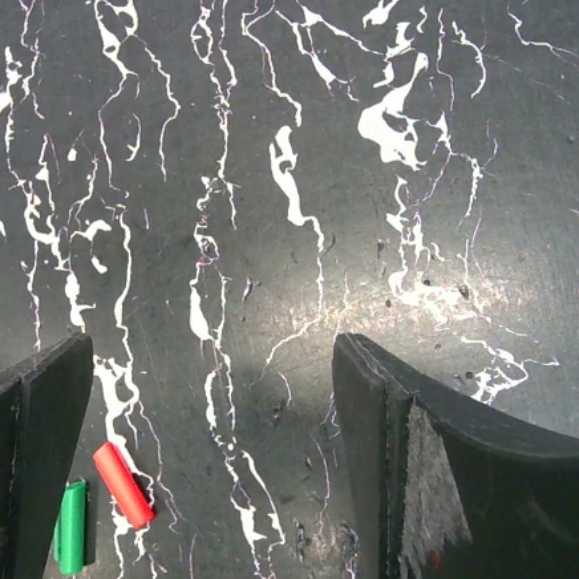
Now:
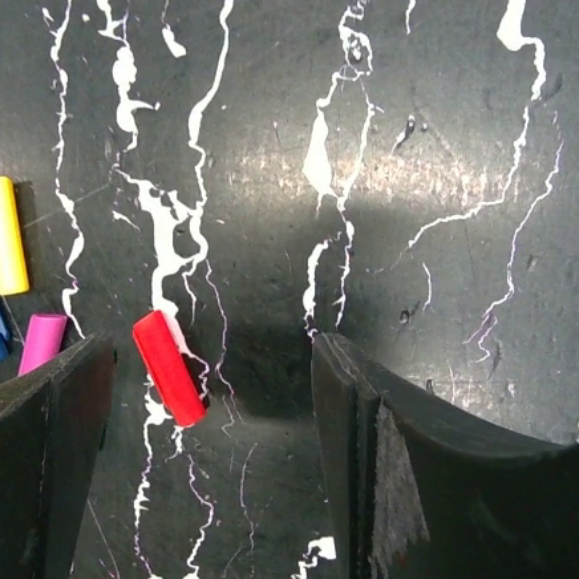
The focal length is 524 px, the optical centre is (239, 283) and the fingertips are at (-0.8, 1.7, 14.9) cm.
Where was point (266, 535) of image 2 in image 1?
out of view
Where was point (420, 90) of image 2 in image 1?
[251, 261]
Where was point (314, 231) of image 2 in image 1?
[204, 366]
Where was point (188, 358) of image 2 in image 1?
[137, 475]
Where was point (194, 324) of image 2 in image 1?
[138, 449]
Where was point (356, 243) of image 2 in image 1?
[233, 368]
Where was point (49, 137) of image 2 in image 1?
[31, 339]
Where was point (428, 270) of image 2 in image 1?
[284, 376]
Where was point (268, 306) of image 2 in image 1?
[185, 425]
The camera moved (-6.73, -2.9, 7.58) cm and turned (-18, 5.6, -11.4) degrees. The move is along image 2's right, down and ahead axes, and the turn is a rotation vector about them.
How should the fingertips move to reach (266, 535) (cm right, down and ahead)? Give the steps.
Match in image 1: out of view, so can't triangulate
Depth ≈ 19.4 cm
Right of the camera = (x − centre x) × depth ÷ focal length = (266 − 239) × 19.4 ÷ 524 = 1.0 cm
Down from the camera = (y − centre y) × depth ÷ focal length = (535 − 283) × 19.4 ÷ 524 = 9.3 cm
Offset = (right, down, depth) − fingertips = (1.0, 9.3, 19.4) − (-0.8, 1.7, 14.9) = (1.8, 7.6, 4.5) cm
If I closed now, would that point be between the fingertips? no
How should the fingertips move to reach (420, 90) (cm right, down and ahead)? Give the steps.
Match in image 1: (251, 261)
Lens distortion: small
With the camera's turn undone = (251, 261) rotated by (18, -5.6, 11.4) degrees = (220, 87)
Disparity in x = 220 − 420 = -200 px
Pixels from centre = 220 − 239 = -19 px
Depth = (focal length × move right − pixels from centre × move ahead) ÷ disparity = (524 × (-6.73) − (-19) × 7.58) ÷ (-200) = (-3526.52 − (-144.02)) ÷ (-200) = -3382.5 ÷ (-200) = 16.9 cm
Right of the camera = (x − centre x) × depth ÷ focal length = (420 − 239) × 16.9 ÷ 524 = 5.8 cm
Down from the camera = (y − centre y) × depth ÷ focal length = (90 − 283) × 16.9 ÷ 524 = -6.2 cm
Offset = (right, down, depth) − fingertips = (5.8, -6.2, 16.9) − (-0.8, 1.7, 14.9) = (6.6, -7.9, 2.0) cm
If I closed now, would that point be between the fingertips? no
